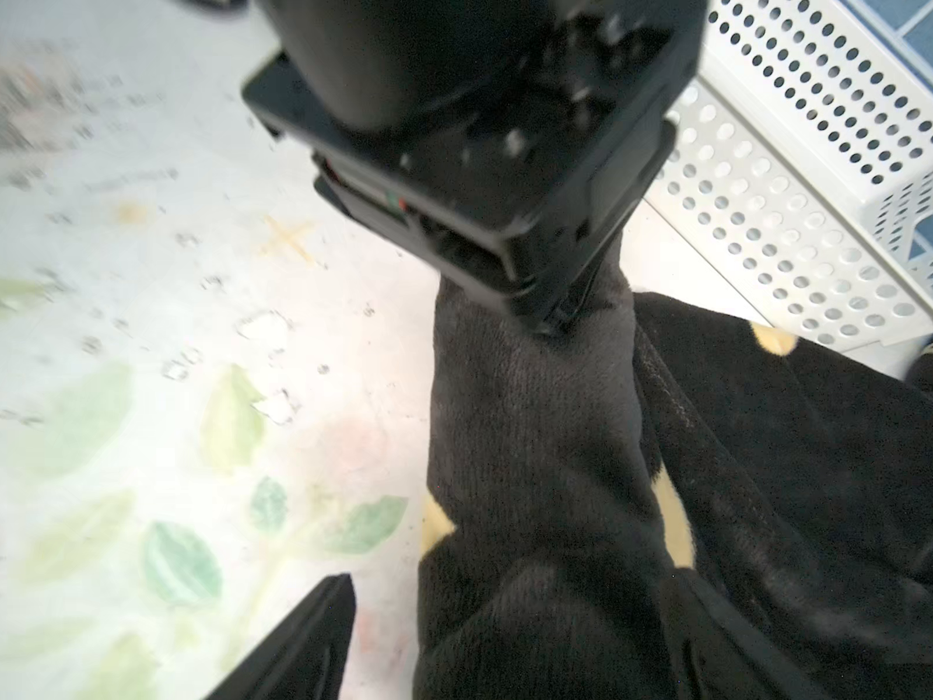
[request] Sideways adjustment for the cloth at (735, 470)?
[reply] 11.9 cm right
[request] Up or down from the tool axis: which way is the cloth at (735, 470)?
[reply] down
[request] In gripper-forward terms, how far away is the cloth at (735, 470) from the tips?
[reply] 9.1 cm
